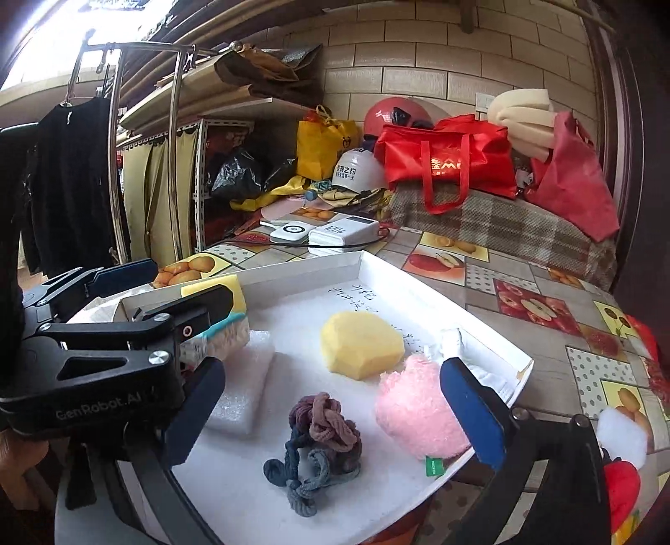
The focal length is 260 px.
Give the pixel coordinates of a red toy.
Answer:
(620, 491)

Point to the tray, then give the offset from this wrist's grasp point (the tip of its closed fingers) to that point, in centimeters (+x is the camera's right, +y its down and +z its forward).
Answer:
(482, 336), offset (12.3, 0.7, 5.6)

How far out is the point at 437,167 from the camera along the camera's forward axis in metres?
0.546

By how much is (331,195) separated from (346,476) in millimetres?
771

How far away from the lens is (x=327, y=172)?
0.817 metres

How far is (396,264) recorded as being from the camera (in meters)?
0.384

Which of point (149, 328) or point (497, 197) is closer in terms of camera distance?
point (149, 328)

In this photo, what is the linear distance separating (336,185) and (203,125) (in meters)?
0.551

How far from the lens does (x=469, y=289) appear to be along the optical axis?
0.325 metres

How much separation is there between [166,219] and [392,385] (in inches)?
47.03

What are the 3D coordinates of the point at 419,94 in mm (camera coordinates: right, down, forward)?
(324, -698, 732)

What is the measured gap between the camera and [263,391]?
166 millimetres

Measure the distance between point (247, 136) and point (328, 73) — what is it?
44.2cm

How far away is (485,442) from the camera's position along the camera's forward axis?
0.204 ft

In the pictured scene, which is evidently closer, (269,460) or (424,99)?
(269,460)

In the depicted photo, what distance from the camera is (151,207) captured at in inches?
39.38

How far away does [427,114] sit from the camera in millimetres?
651

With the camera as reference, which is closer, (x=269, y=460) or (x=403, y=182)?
(x=269, y=460)

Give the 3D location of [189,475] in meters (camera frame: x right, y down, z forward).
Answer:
(-0.083, 0.111, 0.101)

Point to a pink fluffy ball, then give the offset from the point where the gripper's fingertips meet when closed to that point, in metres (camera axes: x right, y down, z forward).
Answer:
[415,411], offset (0.045, 0.035, -0.001)
